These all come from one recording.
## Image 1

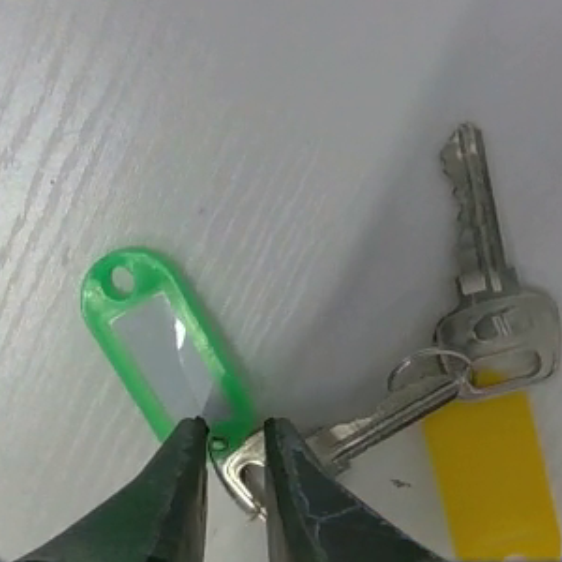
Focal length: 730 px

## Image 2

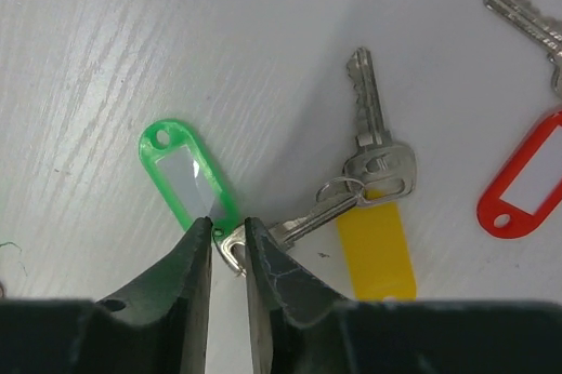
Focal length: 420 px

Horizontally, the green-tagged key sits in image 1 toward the left.
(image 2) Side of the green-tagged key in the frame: left.
